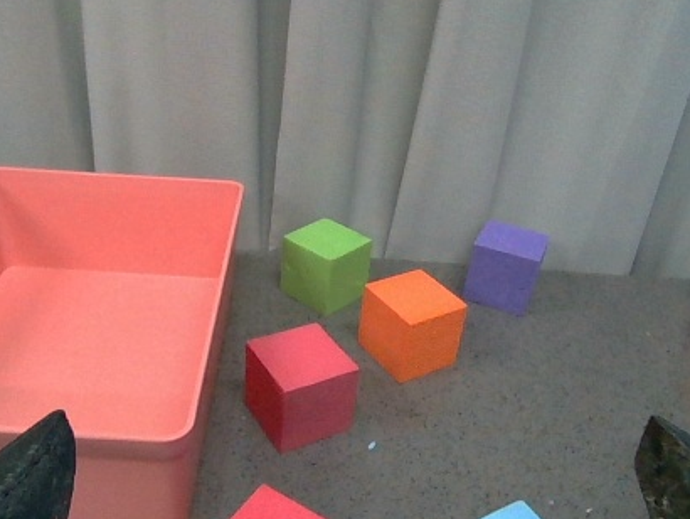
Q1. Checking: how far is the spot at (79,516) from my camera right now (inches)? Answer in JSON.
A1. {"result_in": 14.3}

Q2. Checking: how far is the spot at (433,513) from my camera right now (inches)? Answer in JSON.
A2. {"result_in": 17.1}

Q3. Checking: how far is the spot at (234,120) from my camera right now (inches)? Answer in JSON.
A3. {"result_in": 26.0}

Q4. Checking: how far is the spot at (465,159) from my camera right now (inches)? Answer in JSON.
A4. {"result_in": 26.9}

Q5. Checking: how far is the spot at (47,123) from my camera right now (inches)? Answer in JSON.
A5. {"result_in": 26.0}

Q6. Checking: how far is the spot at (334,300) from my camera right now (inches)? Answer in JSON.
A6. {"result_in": 24.5}

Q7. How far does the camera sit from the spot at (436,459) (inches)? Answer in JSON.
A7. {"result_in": 18.9}

